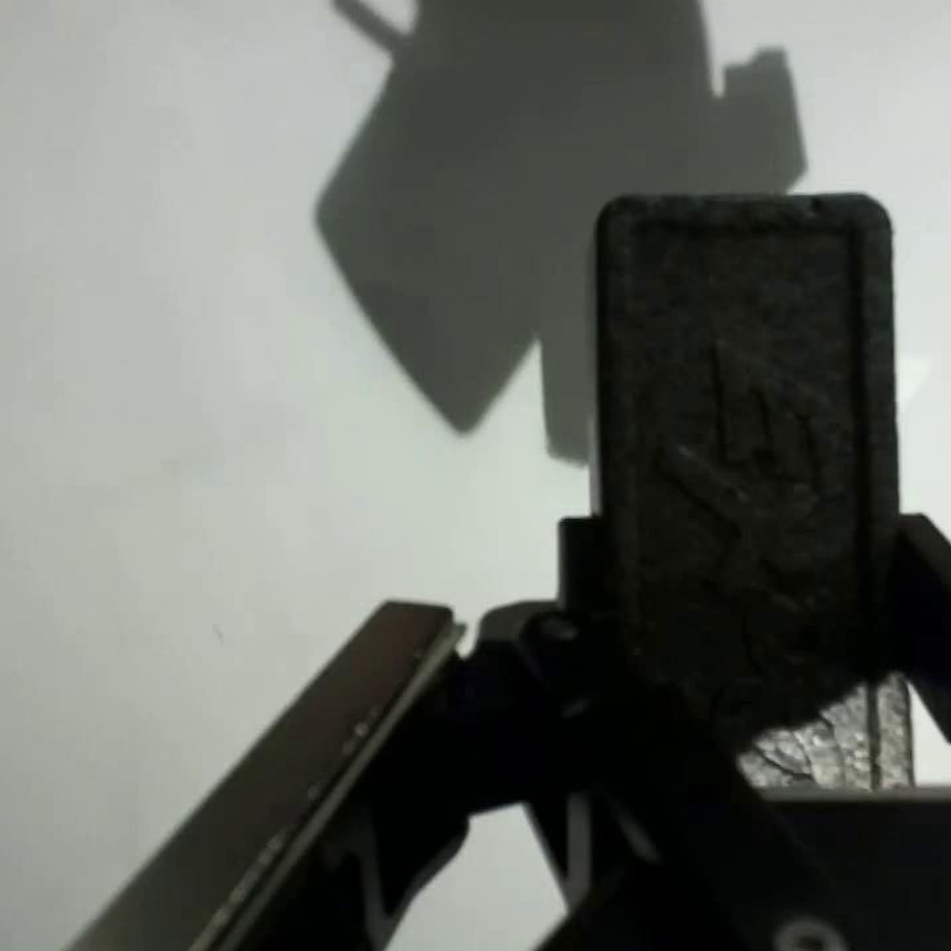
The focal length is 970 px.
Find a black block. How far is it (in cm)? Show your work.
Location: (749, 396)
Endpoints: (743, 196), (750, 744)
Apparent size = √((750 − 743)² + (744 − 196)²) = 548 px
Real size ≈ 9.2 cm
Depth = focal length × real size ÷ apparent size = 970 × 9.2 ÷ 548 = 16.3 cm
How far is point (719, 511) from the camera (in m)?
0.16
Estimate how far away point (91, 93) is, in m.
0.28
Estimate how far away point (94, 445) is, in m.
0.29
